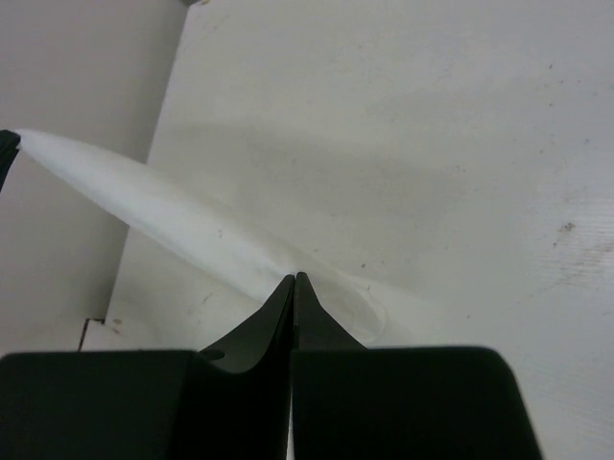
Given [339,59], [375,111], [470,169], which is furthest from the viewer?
[339,59]

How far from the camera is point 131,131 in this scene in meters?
0.817

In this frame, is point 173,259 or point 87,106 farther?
point 87,106

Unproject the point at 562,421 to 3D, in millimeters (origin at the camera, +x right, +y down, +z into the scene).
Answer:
(203, 151, 299)

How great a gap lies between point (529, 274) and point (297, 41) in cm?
46.2

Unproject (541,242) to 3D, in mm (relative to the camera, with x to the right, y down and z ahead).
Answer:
(207, 8, 333)

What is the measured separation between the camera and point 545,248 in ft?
1.082

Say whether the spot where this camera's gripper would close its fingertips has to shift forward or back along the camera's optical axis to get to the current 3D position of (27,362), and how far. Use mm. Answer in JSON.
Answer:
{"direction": "back", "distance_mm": 115}

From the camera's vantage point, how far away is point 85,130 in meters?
0.739

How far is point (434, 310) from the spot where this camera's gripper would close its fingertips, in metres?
0.267

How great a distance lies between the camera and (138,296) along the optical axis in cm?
68.0

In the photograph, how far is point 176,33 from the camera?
34.61 inches

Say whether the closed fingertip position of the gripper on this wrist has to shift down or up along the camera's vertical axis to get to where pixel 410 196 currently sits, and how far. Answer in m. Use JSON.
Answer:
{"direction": "up", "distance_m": 0.059}

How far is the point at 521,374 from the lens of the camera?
32.1 centimetres

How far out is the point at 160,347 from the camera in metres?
0.613

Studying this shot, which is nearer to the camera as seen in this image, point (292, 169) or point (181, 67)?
point (292, 169)

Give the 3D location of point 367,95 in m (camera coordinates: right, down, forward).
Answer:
(0.075, -0.175, 0.476)

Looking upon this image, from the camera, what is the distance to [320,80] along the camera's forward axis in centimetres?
53.0

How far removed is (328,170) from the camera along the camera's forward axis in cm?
48.8

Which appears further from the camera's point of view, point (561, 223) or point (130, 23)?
point (130, 23)

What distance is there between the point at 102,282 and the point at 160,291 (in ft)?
0.780

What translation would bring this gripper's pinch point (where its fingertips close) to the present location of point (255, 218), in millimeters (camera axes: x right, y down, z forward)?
(-72, -40, 397)

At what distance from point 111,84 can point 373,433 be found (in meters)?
0.910

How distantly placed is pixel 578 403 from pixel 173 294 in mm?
546

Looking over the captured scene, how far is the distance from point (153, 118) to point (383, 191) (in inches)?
25.30

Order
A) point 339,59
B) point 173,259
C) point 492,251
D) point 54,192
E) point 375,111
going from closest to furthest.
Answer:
point 492,251, point 375,111, point 339,59, point 173,259, point 54,192

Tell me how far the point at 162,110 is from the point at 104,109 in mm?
117
